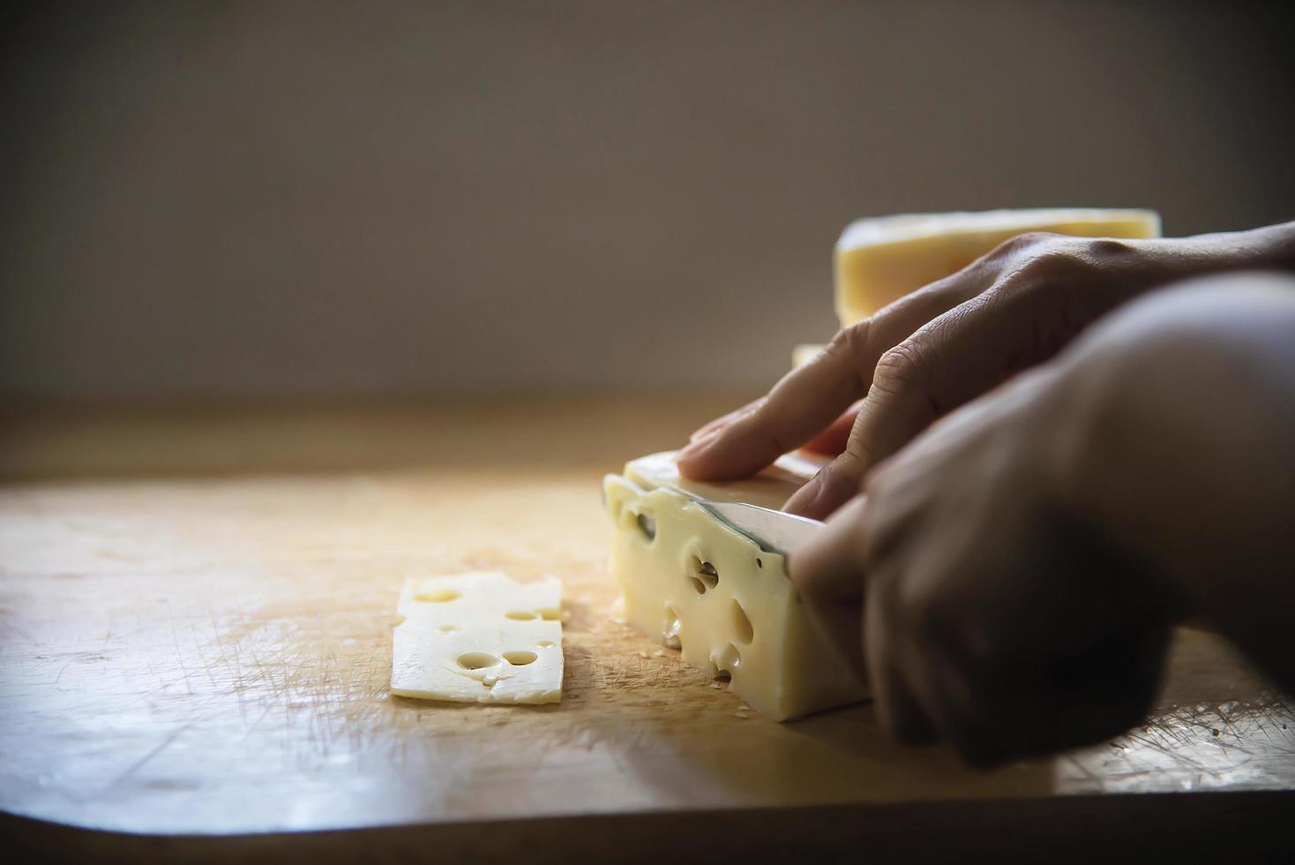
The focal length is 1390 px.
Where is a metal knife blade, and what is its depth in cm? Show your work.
Location: (766, 524)
Endpoints: (698, 502), (812, 537)
Apparent size = sqrt((812 - 698)^2 + (537 - 502)^2) = 119 px
True size ≈ 3.0 cm
Depth = focal length * true size / apparent size = 1390 * 3.0 / 119 = 35.0 cm
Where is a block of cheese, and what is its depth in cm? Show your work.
Location: (949, 247)
Endpoints: (835, 271), (1154, 211)
Apparent size = sqrt((1154 - 835)^2 + (271 - 211)^2) = 325 px
True size ≈ 11.7 cm
Depth = focal length * true size / apparent size = 1390 * 11.7 / 325 = 50.0 cm
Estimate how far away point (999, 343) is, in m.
0.355
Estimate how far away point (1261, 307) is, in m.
0.220
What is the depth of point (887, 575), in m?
0.247
